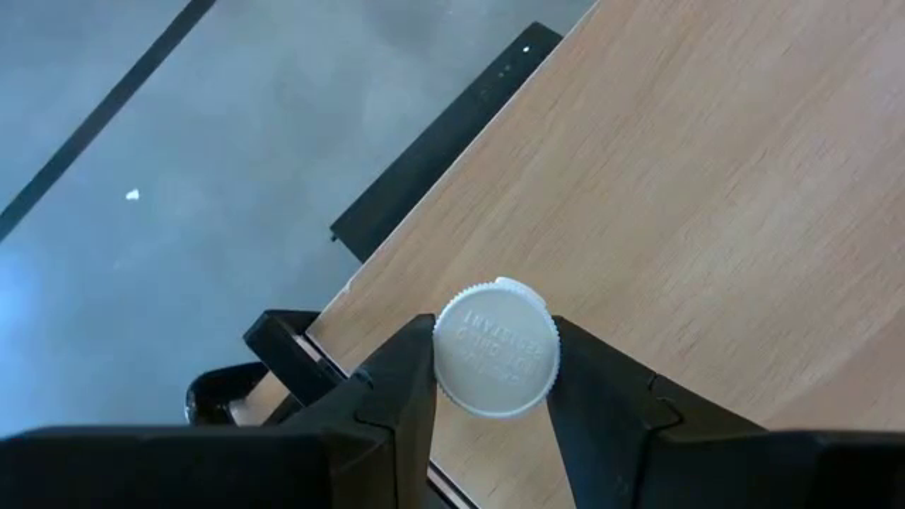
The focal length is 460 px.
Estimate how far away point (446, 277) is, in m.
0.156
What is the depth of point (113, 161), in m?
1.349
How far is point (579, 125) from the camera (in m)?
0.156
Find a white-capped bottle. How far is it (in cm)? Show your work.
Pixel: (494, 351)
Endpoints: (496, 280), (496, 417)
Span in pixels = 417 - 280 = 137 px
Real span ≈ 2.7 cm
Depth = focal length * real span / span in pixels = 460 * 2.7 / 137 = 9.1 cm
